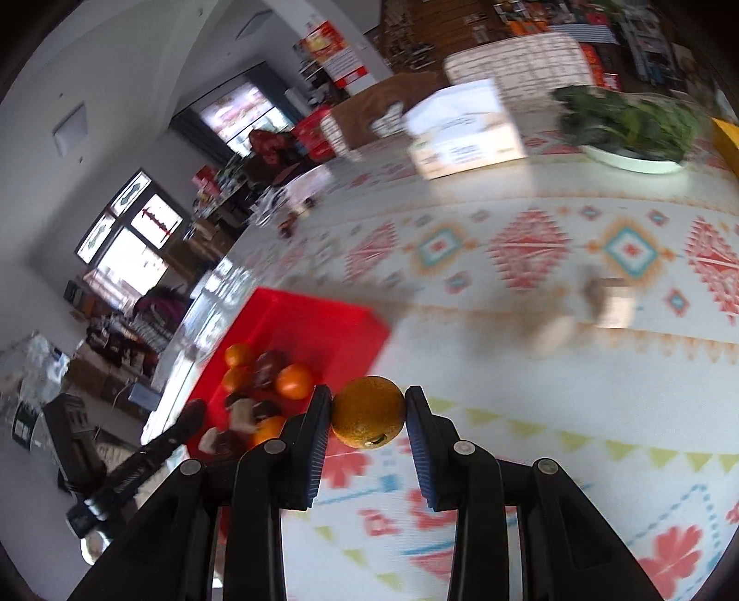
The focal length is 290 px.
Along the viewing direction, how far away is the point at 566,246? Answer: 7.1 in
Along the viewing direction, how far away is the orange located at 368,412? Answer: 4.3 in
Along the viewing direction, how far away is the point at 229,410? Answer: 11.0 in
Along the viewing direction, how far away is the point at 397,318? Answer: 9.7 in
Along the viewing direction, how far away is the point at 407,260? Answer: 11.2 in
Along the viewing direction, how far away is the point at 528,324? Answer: 6.7 in
